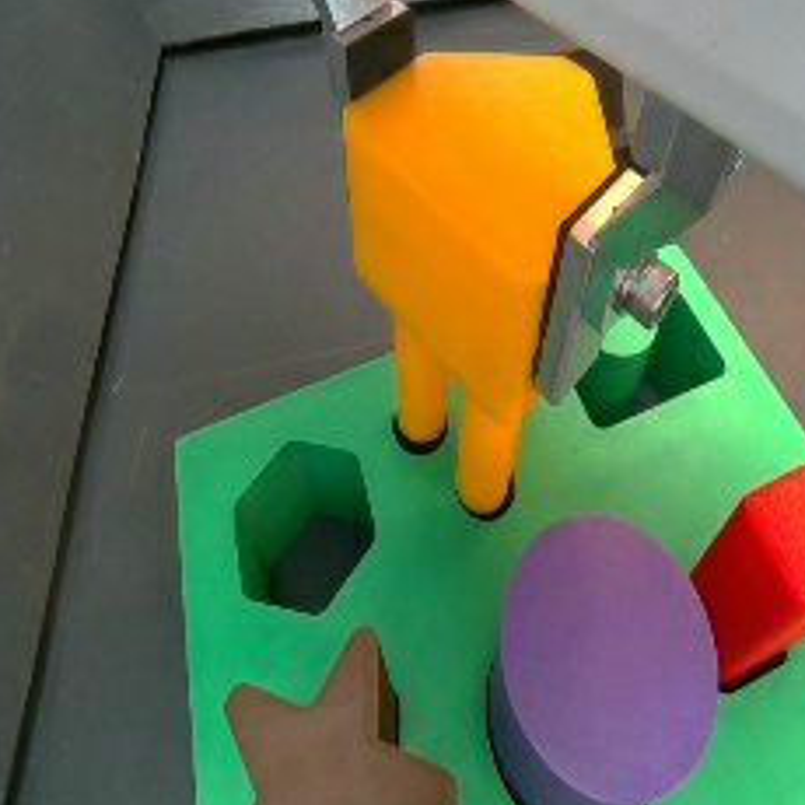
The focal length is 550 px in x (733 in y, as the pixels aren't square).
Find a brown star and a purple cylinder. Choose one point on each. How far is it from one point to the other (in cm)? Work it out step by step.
Brown star: at (330, 757), depth ≈ 11.7 cm
Purple cylinder: at (603, 680), depth ≈ 12.3 cm
Gap in the image plane ≈ 6.1 cm
Depth gap = 12.3 - 11.7 = 0.6 cm
Straight-line distance = sqrt(gap in the image plane^2 + depth gap^2) = sqrt(6.1^2 + 0.6^2) = 6.1 cm
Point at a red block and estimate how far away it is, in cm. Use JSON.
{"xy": [803, 554], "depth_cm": 13.3}
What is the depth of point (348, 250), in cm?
32.9
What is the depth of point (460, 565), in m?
0.188
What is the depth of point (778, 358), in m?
0.281
